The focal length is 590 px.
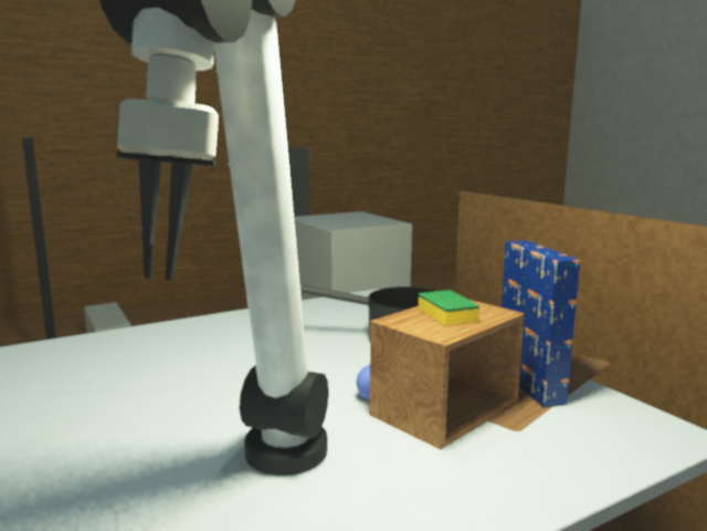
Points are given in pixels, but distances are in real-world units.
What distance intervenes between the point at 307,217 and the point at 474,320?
194.7cm

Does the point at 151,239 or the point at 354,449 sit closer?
the point at 151,239

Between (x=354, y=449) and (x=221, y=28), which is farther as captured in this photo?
(x=354, y=449)

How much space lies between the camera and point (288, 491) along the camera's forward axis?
0.875 meters

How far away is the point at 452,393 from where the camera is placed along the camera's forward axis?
1.173 meters

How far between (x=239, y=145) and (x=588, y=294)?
1.239m

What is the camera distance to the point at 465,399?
3.756ft

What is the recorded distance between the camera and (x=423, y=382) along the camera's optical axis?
3.255ft

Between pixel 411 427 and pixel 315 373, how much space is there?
22.0cm

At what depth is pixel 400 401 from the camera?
1040 millimetres

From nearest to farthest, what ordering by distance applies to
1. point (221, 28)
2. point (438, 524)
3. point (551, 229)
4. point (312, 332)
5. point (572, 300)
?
1. point (221, 28)
2. point (438, 524)
3. point (572, 300)
4. point (312, 332)
5. point (551, 229)

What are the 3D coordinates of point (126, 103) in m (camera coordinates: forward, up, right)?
(0.583, 0.161, -0.226)

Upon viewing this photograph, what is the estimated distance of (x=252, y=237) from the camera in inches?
31.78

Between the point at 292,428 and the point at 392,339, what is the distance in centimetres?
24.0

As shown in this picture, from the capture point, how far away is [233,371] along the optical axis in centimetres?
130.5

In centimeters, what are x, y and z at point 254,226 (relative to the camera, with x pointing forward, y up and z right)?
(79.9, 5.3, -13.5)

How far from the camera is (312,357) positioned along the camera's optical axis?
1.383m
